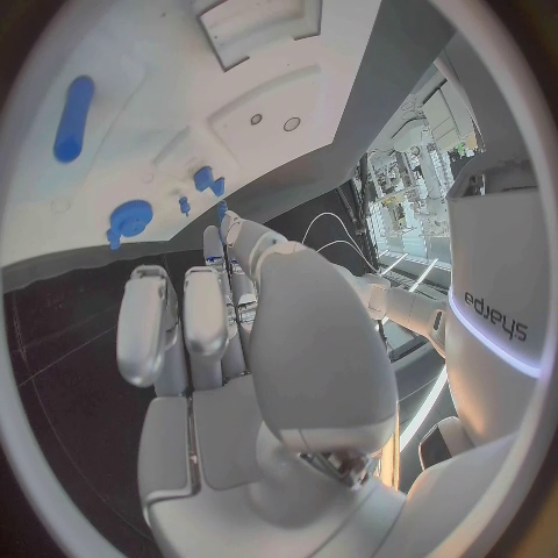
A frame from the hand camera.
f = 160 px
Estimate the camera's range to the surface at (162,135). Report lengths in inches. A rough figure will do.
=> 4 in
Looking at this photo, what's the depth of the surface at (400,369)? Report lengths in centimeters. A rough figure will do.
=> 264 cm
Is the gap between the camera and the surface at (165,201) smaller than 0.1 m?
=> no
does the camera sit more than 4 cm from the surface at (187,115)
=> yes
